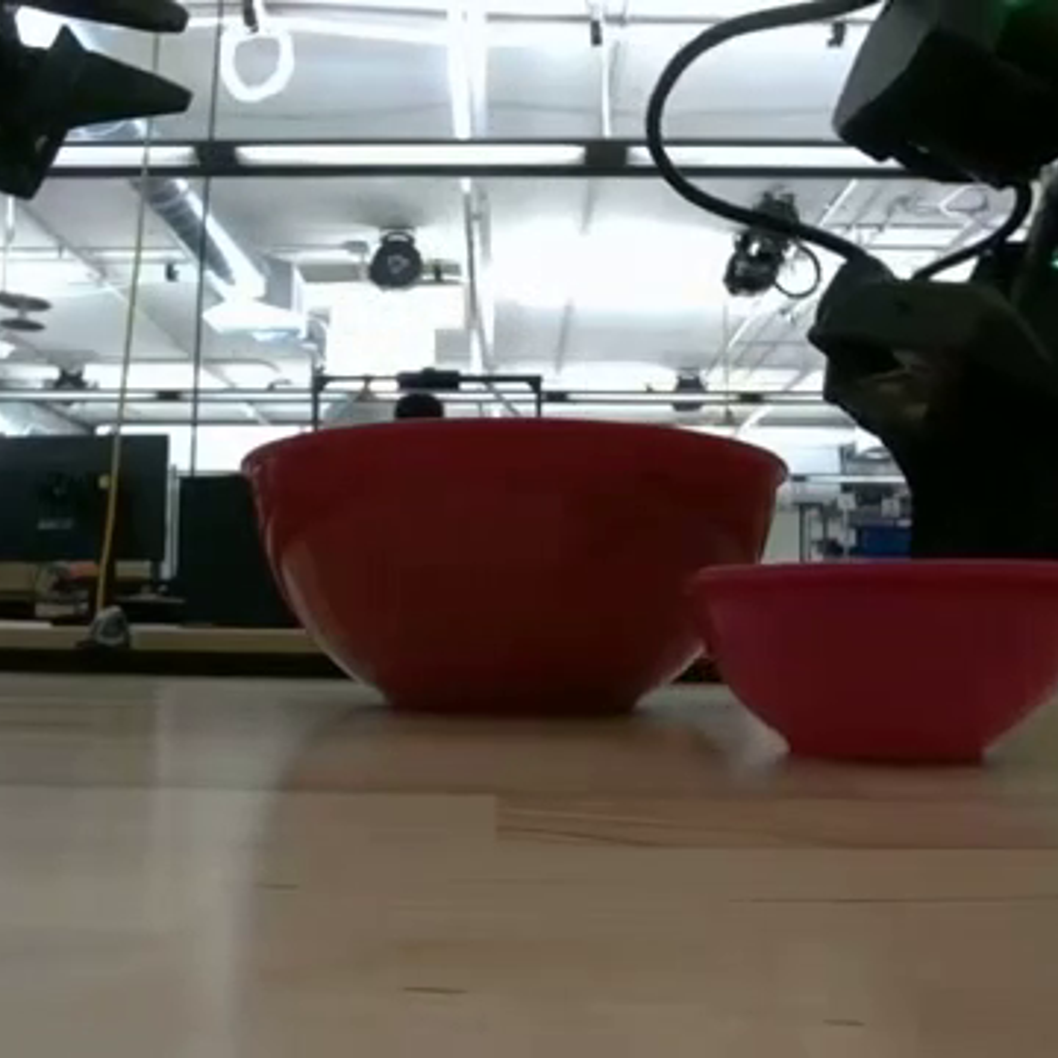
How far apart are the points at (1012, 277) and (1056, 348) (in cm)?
7.7
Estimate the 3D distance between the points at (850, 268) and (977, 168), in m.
0.051
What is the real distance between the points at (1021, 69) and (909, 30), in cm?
3.4
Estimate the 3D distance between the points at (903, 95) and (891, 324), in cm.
8.3
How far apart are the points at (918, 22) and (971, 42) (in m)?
0.017
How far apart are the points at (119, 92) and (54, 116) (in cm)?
3.1
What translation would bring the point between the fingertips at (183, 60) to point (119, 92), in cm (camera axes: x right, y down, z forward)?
-3.4, 0.9, 1.2
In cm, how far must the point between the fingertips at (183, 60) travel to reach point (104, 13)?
4.1
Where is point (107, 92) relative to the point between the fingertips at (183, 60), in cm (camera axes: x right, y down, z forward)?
-3.9, 1.0, 1.1
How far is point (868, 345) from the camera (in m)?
0.265
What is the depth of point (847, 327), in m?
0.272
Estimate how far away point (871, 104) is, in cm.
29.9
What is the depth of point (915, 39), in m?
0.280
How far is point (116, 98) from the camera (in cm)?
44.6
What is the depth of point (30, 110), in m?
0.439
